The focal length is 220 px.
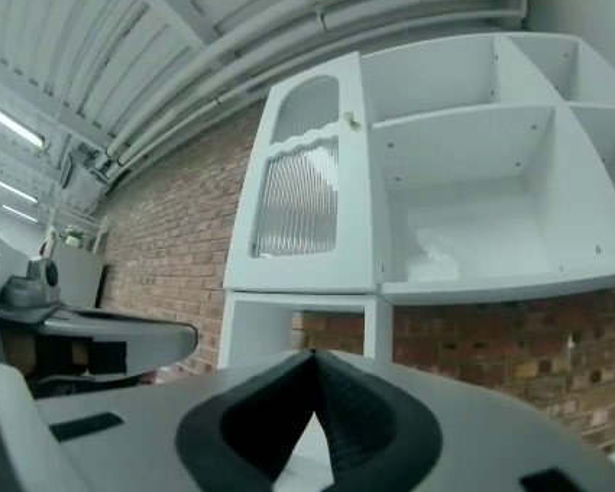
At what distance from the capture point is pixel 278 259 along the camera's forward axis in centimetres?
37.2

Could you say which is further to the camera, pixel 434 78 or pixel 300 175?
pixel 434 78

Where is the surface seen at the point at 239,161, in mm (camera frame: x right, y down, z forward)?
(-363, -450, 1095)

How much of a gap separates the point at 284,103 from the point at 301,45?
745mm

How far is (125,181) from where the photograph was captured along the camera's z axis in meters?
2.27

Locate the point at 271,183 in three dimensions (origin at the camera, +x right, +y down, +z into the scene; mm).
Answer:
(-78, -135, 457)

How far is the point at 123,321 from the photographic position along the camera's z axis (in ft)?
0.35

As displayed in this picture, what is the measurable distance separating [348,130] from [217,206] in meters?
0.84

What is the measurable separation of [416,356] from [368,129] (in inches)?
20.74

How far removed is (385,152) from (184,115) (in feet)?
5.22

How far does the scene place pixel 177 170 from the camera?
4.829ft

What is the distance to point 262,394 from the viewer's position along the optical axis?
0.07 meters

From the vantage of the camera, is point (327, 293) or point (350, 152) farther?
point (350, 152)

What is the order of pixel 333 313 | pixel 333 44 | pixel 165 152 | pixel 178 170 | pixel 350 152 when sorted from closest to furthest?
pixel 350 152
pixel 333 313
pixel 333 44
pixel 178 170
pixel 165 152

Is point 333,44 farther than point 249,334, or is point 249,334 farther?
point 333,44

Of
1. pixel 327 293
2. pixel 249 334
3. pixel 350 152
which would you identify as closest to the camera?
pixel 327 293

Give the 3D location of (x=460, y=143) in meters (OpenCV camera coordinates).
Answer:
(0.320, -0.215, 0.375)

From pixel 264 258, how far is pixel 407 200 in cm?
40.4

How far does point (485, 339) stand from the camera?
0.41m

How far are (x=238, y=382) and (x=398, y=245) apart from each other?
52.0 centimetres

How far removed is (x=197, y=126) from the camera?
152.6 cm

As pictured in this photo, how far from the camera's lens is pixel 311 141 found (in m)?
0.43

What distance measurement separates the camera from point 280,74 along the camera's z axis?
1100 millimetres
